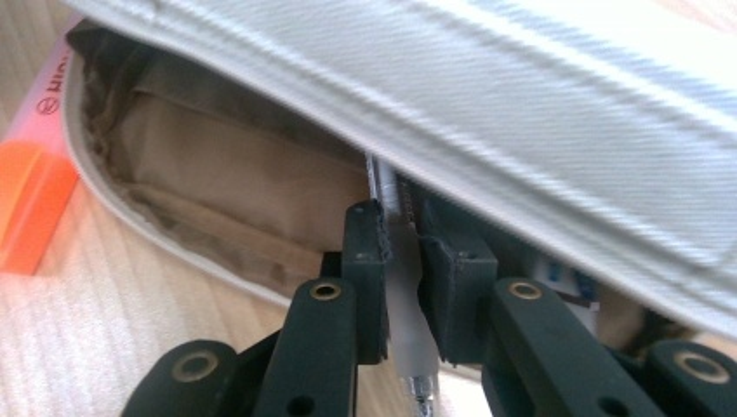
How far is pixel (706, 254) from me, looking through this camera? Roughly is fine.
~7cm
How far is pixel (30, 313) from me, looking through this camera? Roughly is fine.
~12cm
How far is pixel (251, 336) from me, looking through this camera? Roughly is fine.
~12cm
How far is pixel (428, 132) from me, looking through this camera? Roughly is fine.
~8cm
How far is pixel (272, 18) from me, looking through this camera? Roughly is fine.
~8cm
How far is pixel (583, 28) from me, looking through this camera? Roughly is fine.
~7cm
